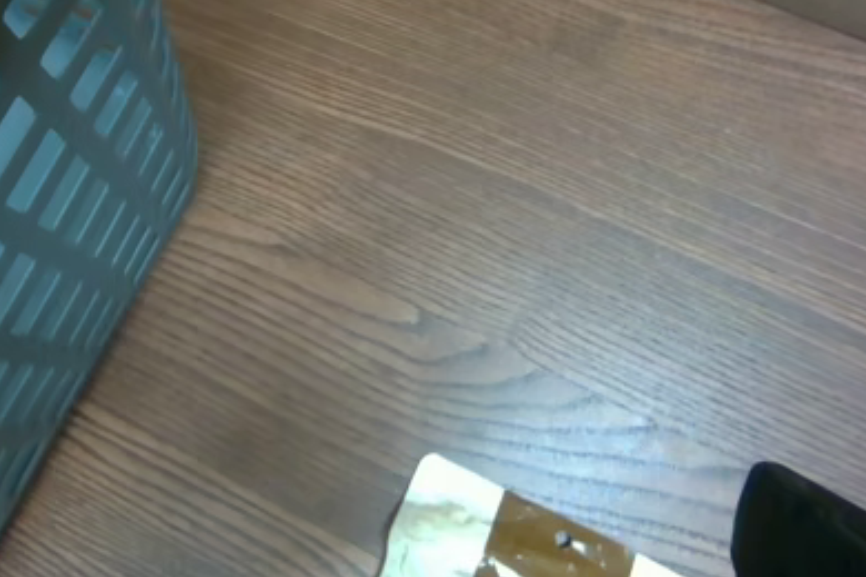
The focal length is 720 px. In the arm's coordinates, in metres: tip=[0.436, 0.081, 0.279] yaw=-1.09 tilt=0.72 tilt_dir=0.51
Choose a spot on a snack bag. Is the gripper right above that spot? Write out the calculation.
Snack bag: pixel (485, 549)
Going straight down, the gripper lands at: (352, 463)
Gap right in the image ≈ 0.065 m
Gap up in the image ≈ -0.040 m
Image right, in the arm's axes = (cos(yaw), sin(yaw)) = (cos(-1.09), sin(-1.09)) = (0.462, -0.887)
Image up, in the arm's axes = (-sin(yaw), cos(yaw)) = (0.887, 0.462)
Move = gap right × image right + gap up × image up = 0.065 × (0.462, -0.887) + (-0.040) × (0.887, 0.462) = (-0.005, -0.076) m
New position = tip + move = (0.436, 0.081) + (-0.005, -0.076) = (0.431, 0.005) m
Length of the move = √((-0.005)² + (-0.076)²) = 0.076 m
Lined up (within 0.02 m)? 0.076 ≥ 0.02, so no
